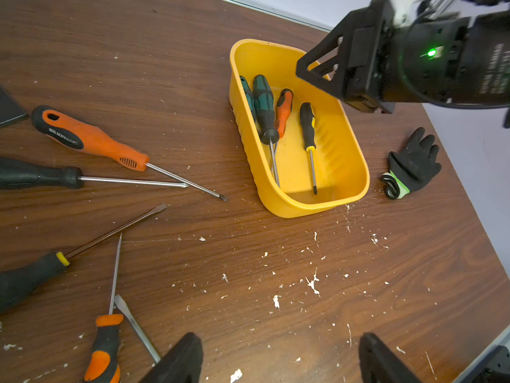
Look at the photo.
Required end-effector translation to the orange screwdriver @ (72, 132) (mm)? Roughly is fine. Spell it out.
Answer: left: two hundred three millimetres / up: fifty-six millimetres / forward: one hundred sixty-five millimetres
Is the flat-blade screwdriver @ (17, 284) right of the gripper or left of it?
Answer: left
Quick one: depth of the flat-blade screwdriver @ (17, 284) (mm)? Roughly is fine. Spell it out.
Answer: one hundred seventy-three millimetres
